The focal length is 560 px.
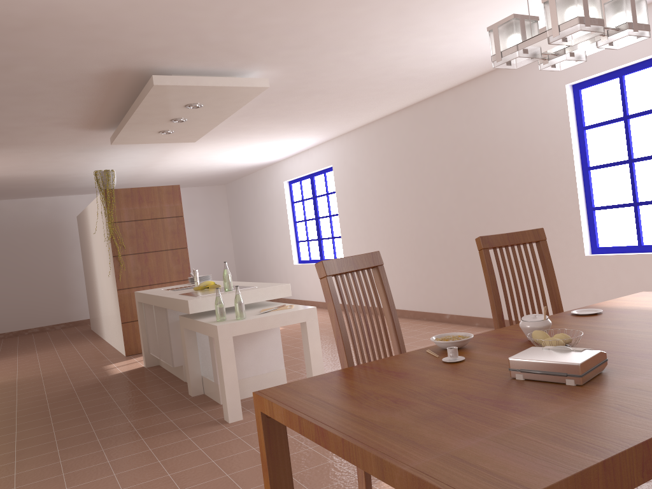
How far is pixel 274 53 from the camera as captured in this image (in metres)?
4.10

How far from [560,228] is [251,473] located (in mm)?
3419

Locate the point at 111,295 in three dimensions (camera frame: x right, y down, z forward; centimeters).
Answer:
(-272, 64, 717)

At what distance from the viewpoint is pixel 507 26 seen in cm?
162

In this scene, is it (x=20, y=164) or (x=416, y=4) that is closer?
(x=416, y=4)

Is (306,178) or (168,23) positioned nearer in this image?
(168,23)

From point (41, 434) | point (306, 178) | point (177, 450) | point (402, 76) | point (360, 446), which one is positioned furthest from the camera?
point (306, 178)

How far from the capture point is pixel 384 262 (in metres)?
7.30

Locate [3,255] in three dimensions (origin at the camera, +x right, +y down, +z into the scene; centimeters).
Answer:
(-586, 20, 1026)

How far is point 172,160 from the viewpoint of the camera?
820cm

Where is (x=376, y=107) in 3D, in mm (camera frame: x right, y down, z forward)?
(567, -1538, 6330)

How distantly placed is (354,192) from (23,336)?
6.74 metres

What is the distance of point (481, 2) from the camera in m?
3.61

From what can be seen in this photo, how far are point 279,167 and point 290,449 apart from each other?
7.14 m

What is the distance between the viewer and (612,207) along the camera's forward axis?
455 cm

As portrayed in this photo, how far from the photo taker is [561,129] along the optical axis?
4777 millimetres

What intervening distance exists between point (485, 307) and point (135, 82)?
392cm

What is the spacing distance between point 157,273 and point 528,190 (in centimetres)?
438

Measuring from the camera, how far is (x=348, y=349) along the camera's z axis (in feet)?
6.20

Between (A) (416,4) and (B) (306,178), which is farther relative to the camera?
(B) (306,178)

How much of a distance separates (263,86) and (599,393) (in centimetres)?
374

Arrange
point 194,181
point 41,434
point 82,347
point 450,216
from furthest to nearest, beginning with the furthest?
point 194,181
point 82,347
point 450,216
point 41,434

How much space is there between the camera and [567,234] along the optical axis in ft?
15.9
